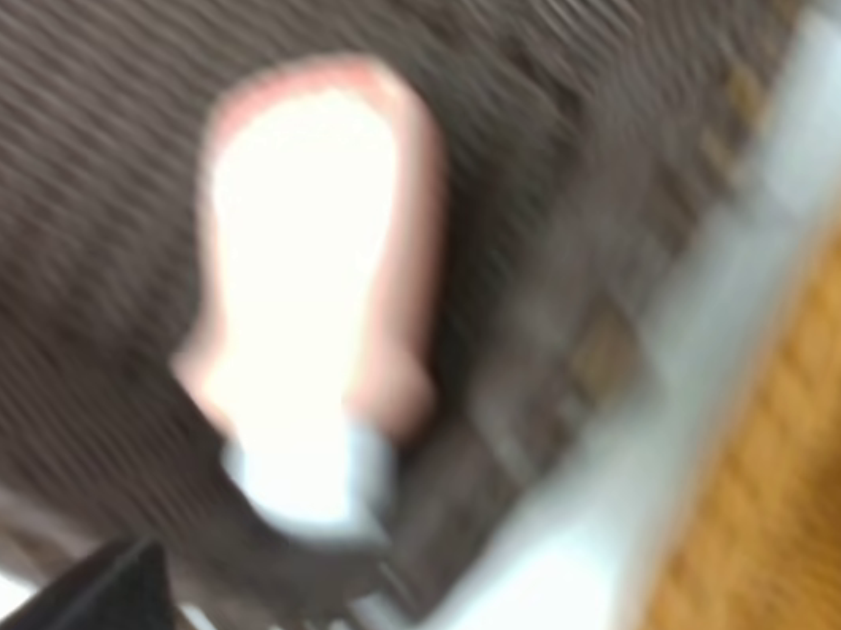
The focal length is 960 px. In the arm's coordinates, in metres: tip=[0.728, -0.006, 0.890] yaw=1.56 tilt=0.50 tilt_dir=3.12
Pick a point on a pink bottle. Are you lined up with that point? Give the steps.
Pink bottle: pixel (314, 397)
Where the gripper would land: (485, 493)
Offset right in the picture ≈ -0.043 m
Offset up in the picture ≈ 0.026 m
Picture right, in the arm's axes = (cos(yaw), sin(yaw)) = (cos(1.56), sin(1.56)) = (0.011, 1.000)
Picture up, in the arm's axes = (-sin(yaw), cos(yaw)) = (-1.000, 0.011)
Move = offset right × picture right + offset up × picture up = -0.043 × (0.011, 1.000) + 0.026 × (-1.000, 0.011) = (-0.026, -0.043) m
Goal = tip + move = (0.728, -0.006) + (-0.026, -0.043) = (0.702, -0.049) m
Length of the move = √((-0.026)² + (-0.043)²) = 0.050 m
Lined up (within 0.02 m)? 0.050 ≥ 0.02, so no
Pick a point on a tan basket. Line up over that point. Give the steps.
Tan basket: pixel (764, 624)
Where the gripper would land: (485, 493)
Offset right in the picture ≈ 0.068 m
Offset up in the picture ≈ -0.030 m
Picture right, in the arm's axes = (cos(yaw), sin(yaw)) = (cos(1.56), sin(1.56)) = (0.011, 1.000)
Picture up, in the arm's axes = (-sin(yaw), cos(yaw)) = (-1.000, 0.011)
Move = offset right × picture right + offset up × picture up = 0.068 × (0.011, 1.000) + (-0.030) × (-1.000, 0.011) = (0.031, 0.068) m
Goal = tip + move = (0.728, -0.006) + (0.031, 0.068) = (0.759, 0.062) m
Length of the move = √(0.031² + 0.068²) = 0.075 m
Lined up to begin with (within 0.02 m)? 0.075 ≥ 0.02, so no
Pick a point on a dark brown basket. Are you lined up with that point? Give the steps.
Dark brown basket: pixel (594, 80)
Where the gripper would land: (485, 493)
Offset right in the picture ≈ 0.030 m
Offset up in the picture ≈ 0.115 m
Picture right, in the arm's axes = (cos(yaw), sin(yaw)) = (cos(1.56), sin(1.56)) = (0.011, 1.000)
Picture up, in the arm's axes = (-sin(yaw), cos(yaw)) = (-1.000, 0.011)
Move = offset right × picture right + offset up × picture up = 0.030 × (0.011, 1.000) + 0.115 × (-1.000, 0.011) = (-0.115, 0.031) m
Goal = tip + move = (0.728, -0.006) + (-0.115, 0.031) = (0.613, 0.025) m
Length of the move = √((-0.115)² + 0.031²) = 0.119 m
Lined up (within 0.02 m)? 0.119 ≥ 0.02, so no
